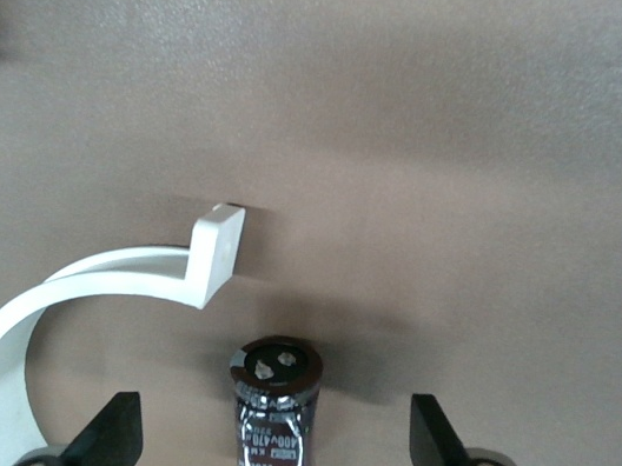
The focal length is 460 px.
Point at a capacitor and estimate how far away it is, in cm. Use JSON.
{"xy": [278, 435], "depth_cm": 14.2}
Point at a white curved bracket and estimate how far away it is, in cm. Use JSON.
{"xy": [77, 287], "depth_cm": 13.5}
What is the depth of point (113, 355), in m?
0.177
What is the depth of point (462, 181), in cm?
13.1
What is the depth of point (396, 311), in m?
0.151
